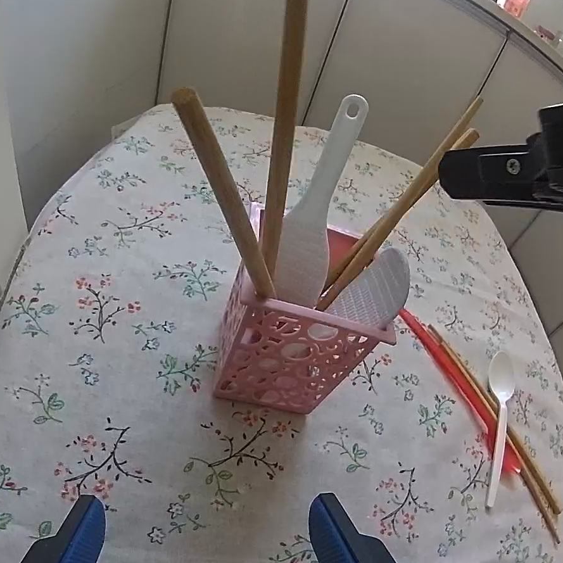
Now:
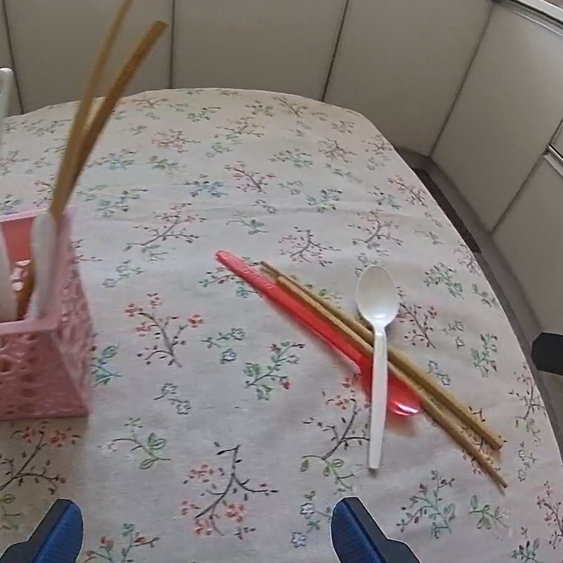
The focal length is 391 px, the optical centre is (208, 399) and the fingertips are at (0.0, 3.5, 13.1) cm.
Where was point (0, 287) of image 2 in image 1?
[309, 281]
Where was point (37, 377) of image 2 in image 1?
[317, 372]
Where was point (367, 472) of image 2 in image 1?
[485, 509]
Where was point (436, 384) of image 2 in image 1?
[528, 454]
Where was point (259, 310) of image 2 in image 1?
[427, 365]
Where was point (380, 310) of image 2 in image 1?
[503, 389]
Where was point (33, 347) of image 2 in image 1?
[350, 347]
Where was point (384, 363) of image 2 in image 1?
[504, 430]
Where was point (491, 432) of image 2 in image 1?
[555, 500]
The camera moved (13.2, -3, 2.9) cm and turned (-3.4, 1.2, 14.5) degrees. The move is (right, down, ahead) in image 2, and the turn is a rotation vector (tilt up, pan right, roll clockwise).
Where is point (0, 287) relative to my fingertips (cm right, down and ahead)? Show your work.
Same point in image 1: (309, 281)
Lens distortion: too large to triangulate
Depth ≈ 16.6 cm
Right of the camera ≈ -10.2 cm
Down from the camera ≈ -5.5 cm
Offset = (right, down, depth) − fingertips = (-10.2, -5.5, 16.6) − (0.0, 3.5, 13.1) = (-10.2, -9.0, 3.5) cm
Would closing now pinch that exact spot? no
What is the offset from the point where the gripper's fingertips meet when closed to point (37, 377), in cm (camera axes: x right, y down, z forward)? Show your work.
Same point in image 1: (317, 372)
Lens distortion: noticeable, but triangulation still works here
With the camera's turn undone = (317, 372) rotated by (3.4, -1.2, -14.5) degrees = (296, 323)
Parallax in x = 296 − 37 = 259 px
Pixels from centre = 296 − 208 = 88 px
Depth = (focal length × move right − pixels from centre × move ahead) ÷ parallax = (391 × 13.2 − 88 × 2.9) ÷ 259 = (5161.2 − 255.2) ÷ 259 = 4906 ÷ 259 = 18.9 cm
Right of the camera ≈ -8.9 cm
Down from the camera ≈ -1.2 cm
Offset = (right, down, depth) − fingertips = (-8.9, -1.2, 18.9) − (0.0, 3.5, 13.1) = (-8.9, -4.7, 5.8) cm
Would closing now pinch that exact spot? no
